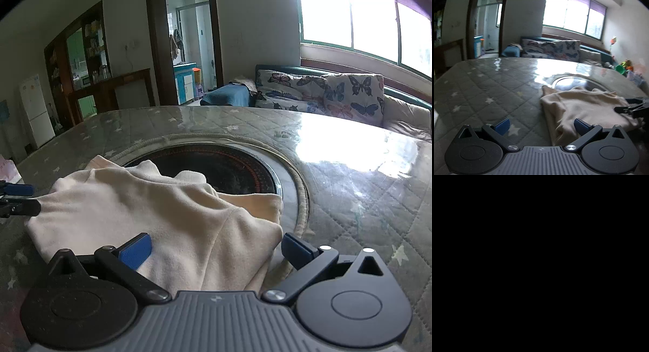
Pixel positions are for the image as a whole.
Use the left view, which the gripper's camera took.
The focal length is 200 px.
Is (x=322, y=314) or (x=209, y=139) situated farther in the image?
(x=209, y=139)

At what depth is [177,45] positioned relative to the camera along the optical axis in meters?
2.980

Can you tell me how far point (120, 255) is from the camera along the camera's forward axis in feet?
0.291

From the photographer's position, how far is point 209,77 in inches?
155.04

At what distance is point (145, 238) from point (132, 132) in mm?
339

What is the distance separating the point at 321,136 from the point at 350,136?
7.2cm

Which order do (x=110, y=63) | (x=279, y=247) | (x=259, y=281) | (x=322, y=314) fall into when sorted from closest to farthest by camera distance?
(x=322, y=314) < (x=259, y=281) < (x=279, y=247) < (x=110, y=63)

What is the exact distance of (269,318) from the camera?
1.75 inches

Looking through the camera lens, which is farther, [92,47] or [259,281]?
[92,47]

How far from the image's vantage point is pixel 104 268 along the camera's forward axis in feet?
0.225

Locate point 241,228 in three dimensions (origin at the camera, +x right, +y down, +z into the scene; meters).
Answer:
(0.017, 0.028, 0.142)

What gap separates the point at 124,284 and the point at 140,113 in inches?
22.30

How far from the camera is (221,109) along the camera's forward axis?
461 mm

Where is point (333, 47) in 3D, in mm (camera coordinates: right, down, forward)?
(1325, -1593, 1562)

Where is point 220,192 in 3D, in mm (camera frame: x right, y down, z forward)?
(4, 3, 218)

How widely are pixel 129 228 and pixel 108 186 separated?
0.090 metres

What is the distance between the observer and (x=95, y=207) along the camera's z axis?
0.609ft

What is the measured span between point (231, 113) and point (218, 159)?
209 mm

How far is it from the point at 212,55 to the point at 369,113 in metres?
3.660

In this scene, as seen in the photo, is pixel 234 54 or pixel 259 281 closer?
pixel 259 281

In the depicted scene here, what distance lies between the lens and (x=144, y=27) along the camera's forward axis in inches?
66.80

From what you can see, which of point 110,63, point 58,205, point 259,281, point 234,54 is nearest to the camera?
point 259,281

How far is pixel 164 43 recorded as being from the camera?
1.890 metres
